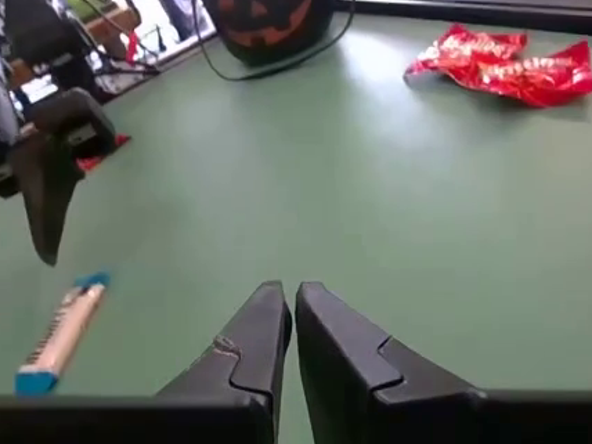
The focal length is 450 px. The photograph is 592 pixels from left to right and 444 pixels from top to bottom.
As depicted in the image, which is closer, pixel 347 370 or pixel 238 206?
pixel 347 370

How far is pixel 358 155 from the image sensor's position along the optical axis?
34.9cm

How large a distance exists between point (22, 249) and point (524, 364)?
38.5 centimetres

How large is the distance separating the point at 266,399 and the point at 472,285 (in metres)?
0.199

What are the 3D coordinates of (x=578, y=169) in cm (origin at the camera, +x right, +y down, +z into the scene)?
(16.4, -3.0, 27.8)

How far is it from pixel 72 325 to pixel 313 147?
0.736 feet

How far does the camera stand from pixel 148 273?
307 millimetres

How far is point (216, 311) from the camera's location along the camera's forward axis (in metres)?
0.263

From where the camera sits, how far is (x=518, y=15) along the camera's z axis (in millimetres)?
392

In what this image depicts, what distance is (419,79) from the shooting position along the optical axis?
41.3 cm

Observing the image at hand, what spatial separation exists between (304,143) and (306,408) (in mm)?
234

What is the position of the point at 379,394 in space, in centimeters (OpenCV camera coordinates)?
(1.1, 2.3, 6.0)

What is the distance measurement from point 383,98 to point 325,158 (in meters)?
0.091

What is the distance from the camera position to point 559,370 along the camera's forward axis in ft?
0.627

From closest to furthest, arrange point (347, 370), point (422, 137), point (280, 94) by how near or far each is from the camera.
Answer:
point (347, 370) → point (422, 137) → point (280, 94)

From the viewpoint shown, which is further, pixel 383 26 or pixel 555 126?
pixel 383 26

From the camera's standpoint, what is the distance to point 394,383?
63 mm

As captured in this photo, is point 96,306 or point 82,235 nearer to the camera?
point 96,306

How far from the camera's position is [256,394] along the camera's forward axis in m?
0.057

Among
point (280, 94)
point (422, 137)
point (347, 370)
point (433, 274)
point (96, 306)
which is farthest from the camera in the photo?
point (280, 94)

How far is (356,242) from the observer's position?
10.96 inches

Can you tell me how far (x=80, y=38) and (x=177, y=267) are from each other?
42.8 cm

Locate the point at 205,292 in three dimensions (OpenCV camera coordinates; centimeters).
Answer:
(-5.7, 4.4, 27.8)
